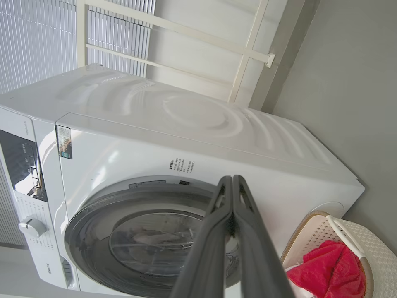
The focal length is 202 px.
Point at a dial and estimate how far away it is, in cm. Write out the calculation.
Pixel: (31, 227)
Edges: (25, 218), (39, 236)
Apparent size = √((39 − 25)² + (236 − 218)²) = 23 px
Physical size ≈ 5.4 cm
Distance = focal length × physical size / apparent size = 202 × 5.4 / 23 = 47.4 cm
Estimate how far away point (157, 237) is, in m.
0.578
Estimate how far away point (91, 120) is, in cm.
39.9
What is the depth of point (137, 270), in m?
0.623
